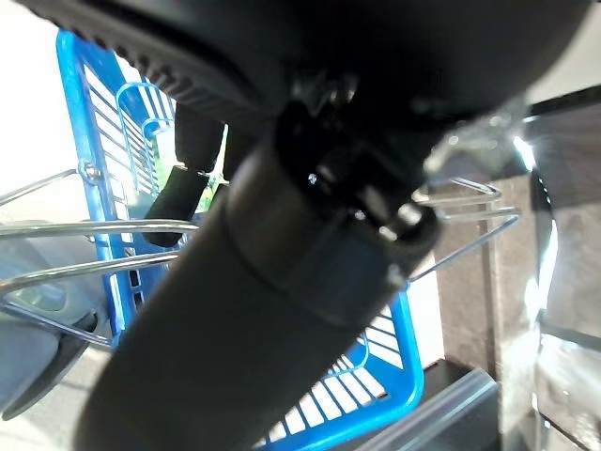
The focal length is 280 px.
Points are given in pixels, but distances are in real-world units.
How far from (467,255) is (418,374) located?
1.401 ft

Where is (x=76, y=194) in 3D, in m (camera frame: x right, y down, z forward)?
(-0.301, -0.062, 0.375)

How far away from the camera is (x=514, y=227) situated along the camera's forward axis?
55.3 cm

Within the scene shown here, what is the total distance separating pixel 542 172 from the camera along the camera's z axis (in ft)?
1.92

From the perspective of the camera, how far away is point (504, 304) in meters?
0.56

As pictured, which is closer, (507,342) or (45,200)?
(45,200)

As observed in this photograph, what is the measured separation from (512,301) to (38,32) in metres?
0.88

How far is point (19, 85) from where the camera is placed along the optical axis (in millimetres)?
341

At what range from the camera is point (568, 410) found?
2.051 feet

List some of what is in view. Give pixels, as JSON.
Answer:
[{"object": "metal handles", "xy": [103, 228]}]

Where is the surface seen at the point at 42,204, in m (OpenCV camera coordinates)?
(-0.336, -0.048, 0.361)

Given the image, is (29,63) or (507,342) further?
(507,342)

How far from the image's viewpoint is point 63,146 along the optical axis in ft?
1.20

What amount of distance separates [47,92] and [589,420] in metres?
1.15

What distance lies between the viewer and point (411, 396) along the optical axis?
265 mm

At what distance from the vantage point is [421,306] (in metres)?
0.66

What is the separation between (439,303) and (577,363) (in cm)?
30.8
